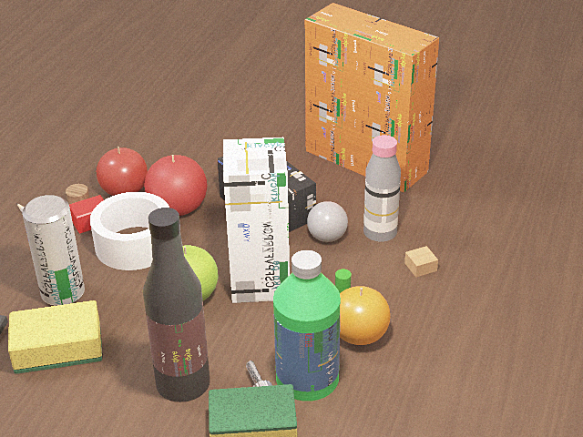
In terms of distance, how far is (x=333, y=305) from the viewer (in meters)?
1.025

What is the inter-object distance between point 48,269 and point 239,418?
1.014 ft

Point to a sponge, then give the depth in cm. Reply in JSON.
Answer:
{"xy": [252, 411], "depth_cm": 103.0}

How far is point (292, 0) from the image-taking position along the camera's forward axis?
6.135ft

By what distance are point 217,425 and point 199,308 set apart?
0.395 feet

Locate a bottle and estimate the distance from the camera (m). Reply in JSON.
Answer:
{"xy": [175, 313], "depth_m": 1.008}

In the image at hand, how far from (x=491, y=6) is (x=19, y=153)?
0.896 metres

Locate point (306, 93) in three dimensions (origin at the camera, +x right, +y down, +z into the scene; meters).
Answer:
(0.021, -0.176, 1.408)

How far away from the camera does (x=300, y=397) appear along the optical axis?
1084 mm

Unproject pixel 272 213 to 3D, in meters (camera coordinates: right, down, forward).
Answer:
(-0.021, -0.006, 1.132)

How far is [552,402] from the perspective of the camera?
107.9 cm

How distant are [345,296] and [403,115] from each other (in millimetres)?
301

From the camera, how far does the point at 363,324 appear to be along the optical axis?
1113mm

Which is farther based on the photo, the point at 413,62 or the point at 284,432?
the point at 413,62

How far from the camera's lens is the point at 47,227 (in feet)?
3.719

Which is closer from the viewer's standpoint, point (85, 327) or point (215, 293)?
point (85, 327)

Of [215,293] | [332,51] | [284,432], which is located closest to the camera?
[284,432]

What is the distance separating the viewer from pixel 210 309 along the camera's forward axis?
3.951ft

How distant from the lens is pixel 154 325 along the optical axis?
3.367 ft
